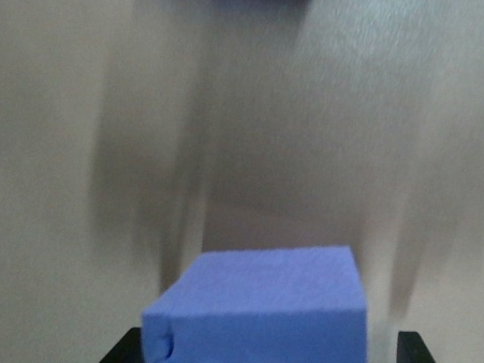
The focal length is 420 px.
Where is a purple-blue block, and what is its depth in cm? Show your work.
Location: (253, 340)
Endpoints: (143, 347), (365, 347)
Apparent span = 365 − 143 = 222 px
Real span ≈ 5.9 cm
Depth = focal length × real span / apparent span = 420 × 5.9 / 222 = 11.2 cm
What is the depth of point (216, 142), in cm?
15.9
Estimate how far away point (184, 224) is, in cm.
16.5
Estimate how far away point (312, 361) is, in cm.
10.9
